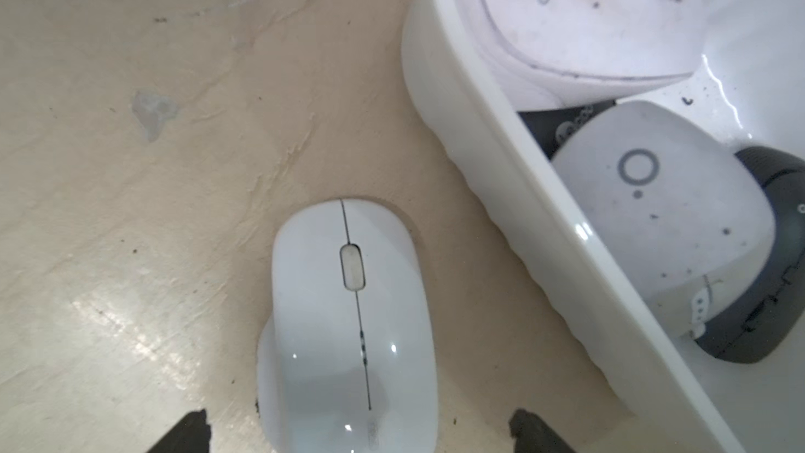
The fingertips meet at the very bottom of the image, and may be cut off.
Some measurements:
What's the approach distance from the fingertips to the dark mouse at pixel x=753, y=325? About 2.8 in along the axis.
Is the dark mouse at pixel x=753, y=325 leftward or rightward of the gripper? Right, no doubt.
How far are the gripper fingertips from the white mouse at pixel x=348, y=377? I'd put it at 1.2 in.
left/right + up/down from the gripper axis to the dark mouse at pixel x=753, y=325 It's 7.0 in to the right and 1.0 in down.
